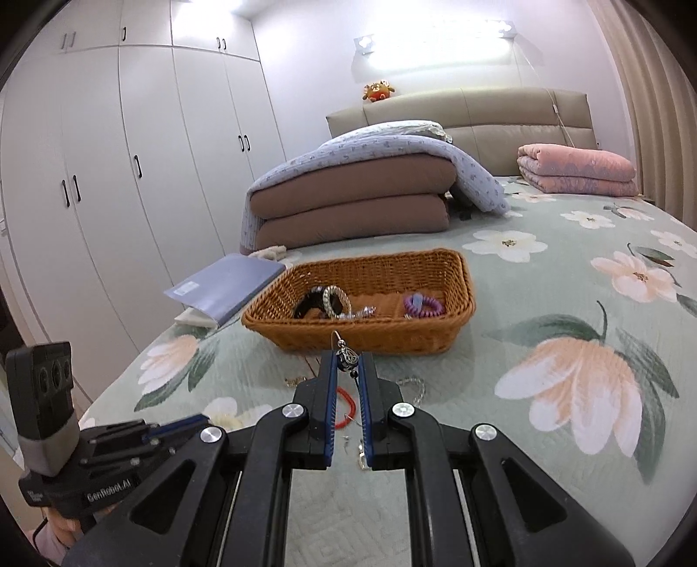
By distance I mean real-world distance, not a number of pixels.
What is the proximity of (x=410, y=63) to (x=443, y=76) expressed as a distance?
256 millimetres

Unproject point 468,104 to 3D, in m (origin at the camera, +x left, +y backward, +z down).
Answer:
(-0.761, -1.252, -1.162)

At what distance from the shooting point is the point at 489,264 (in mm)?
448

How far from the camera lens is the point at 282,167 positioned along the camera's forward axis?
2.456ft

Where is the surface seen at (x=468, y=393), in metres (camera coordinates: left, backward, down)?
(-0.118, -0.229, 0.100)

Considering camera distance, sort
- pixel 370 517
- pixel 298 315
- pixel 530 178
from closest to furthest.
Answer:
1. pixel 370 517
2. pixel 298 315
3. pixel 530 178

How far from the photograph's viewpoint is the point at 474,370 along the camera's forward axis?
0.252m

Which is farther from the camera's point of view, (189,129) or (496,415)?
(189,129)

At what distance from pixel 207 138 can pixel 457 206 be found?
148.7cm

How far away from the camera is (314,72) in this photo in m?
1.593

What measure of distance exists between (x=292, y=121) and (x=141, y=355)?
209.9cm

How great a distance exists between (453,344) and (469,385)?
68 millimetres

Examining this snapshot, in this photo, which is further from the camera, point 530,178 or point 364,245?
point 530,178

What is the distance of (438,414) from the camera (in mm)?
218

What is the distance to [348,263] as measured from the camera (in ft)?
1.451

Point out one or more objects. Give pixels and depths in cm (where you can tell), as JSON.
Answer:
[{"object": "wire necklace", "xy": [349, 358]}, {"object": "basket", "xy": [370, 332], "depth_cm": 26.5}]

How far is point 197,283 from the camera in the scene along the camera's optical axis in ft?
1.839

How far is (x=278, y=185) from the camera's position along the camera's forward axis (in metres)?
0.766
